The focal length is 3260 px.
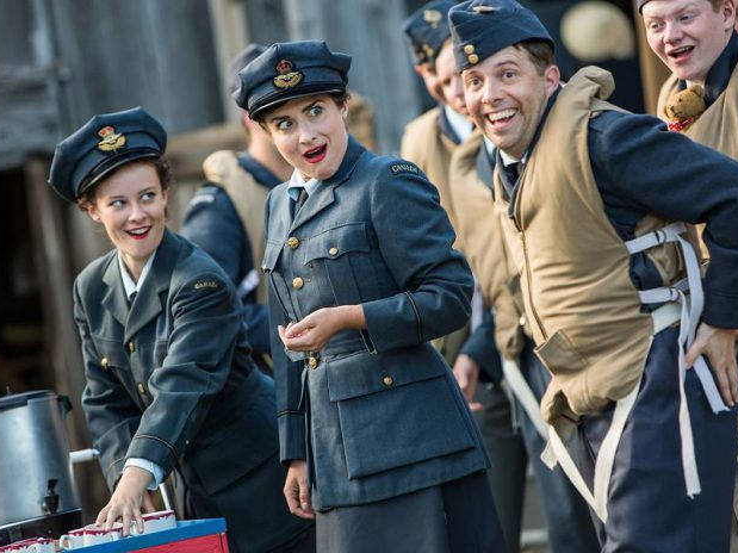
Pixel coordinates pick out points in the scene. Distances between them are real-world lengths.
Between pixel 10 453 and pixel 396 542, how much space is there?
1427mm

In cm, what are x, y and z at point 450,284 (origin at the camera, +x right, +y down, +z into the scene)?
(21, 2, 851)

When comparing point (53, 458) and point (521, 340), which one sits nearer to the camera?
point (53, 458)

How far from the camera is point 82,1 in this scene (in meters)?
20.7

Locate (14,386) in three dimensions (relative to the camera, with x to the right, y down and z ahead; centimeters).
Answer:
(-282, 88, 2592)

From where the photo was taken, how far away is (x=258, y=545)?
32.7 ft

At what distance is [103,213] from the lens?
32.0ft

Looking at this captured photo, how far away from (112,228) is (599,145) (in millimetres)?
2045

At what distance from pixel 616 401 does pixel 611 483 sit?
0.21m

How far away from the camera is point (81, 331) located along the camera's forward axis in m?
10.4

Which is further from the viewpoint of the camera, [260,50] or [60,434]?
[260,50]

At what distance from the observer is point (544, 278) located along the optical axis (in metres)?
8.54

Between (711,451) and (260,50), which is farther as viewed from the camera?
(260,50)

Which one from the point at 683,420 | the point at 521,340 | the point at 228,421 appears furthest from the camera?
the point at 521,340

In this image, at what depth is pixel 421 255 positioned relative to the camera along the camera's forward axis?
8484 millimetres

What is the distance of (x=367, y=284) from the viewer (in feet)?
28.3

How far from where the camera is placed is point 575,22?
20.9 m

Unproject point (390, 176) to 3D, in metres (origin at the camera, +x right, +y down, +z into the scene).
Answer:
(0.06, -0.26, 8.64)

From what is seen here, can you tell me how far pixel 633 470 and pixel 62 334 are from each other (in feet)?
42.7

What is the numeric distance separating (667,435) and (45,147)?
492 inches

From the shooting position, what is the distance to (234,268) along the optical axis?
12213 mm

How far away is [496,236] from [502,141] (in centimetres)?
363

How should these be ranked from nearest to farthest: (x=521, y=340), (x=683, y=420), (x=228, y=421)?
(x=683, y=420), (x=228, y=421), (x=521, y=340)
